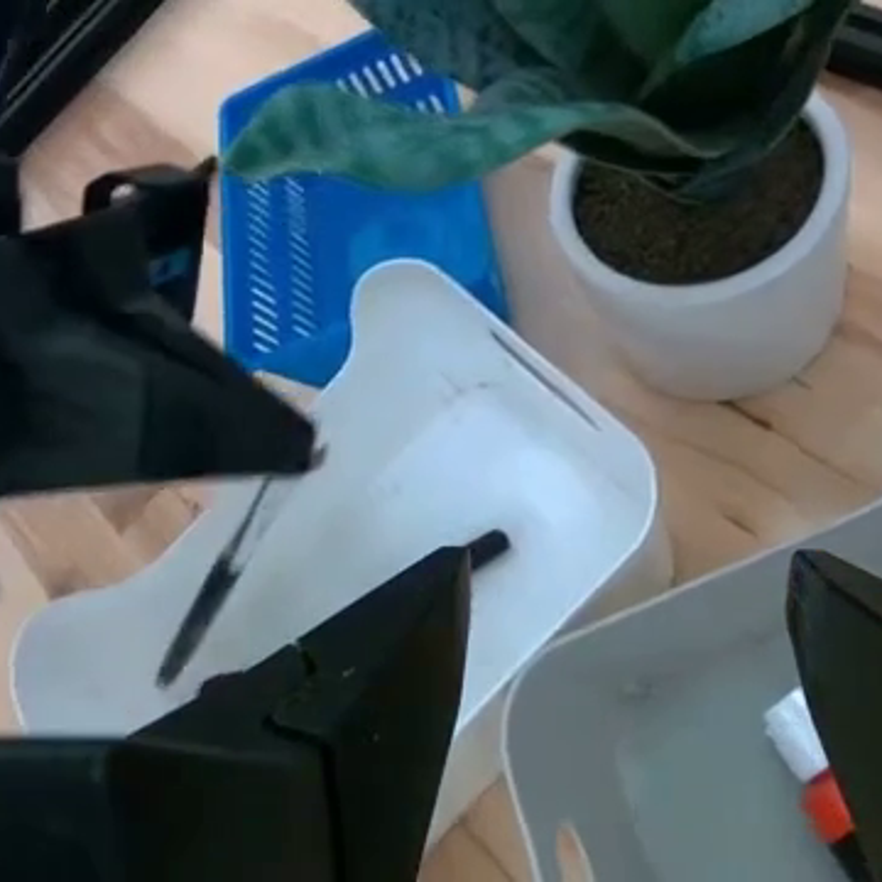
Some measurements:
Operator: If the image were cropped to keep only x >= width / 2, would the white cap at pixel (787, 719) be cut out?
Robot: no
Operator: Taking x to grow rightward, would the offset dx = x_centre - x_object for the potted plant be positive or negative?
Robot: negative
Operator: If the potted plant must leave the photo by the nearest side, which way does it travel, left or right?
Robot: right
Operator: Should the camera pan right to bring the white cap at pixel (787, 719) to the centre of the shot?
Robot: yes
